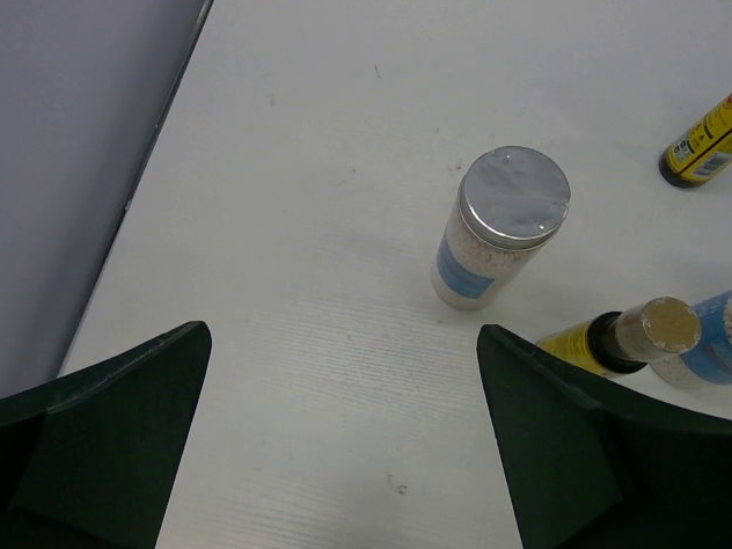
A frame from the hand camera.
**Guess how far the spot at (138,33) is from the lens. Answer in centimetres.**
44

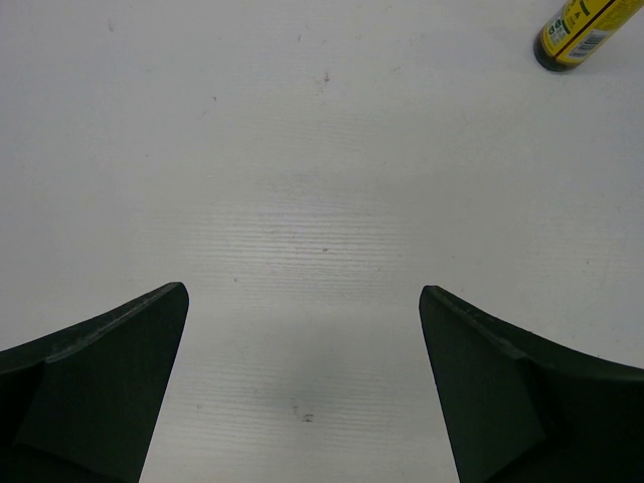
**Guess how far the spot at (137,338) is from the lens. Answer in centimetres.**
11

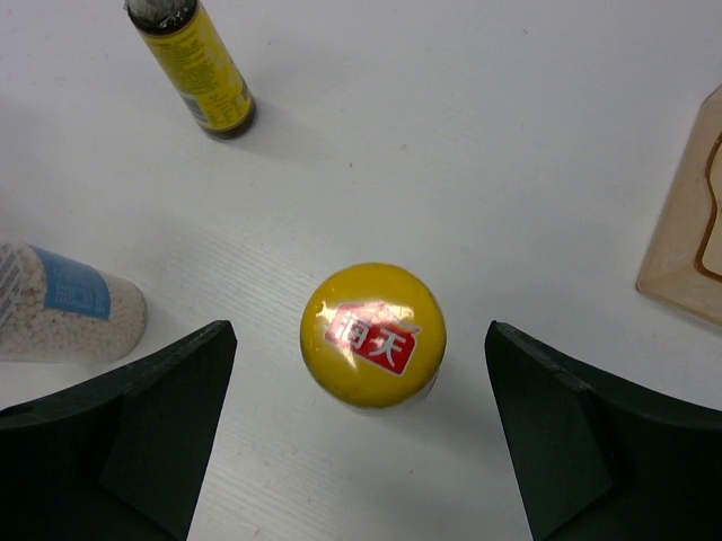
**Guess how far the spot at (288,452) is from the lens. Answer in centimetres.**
27

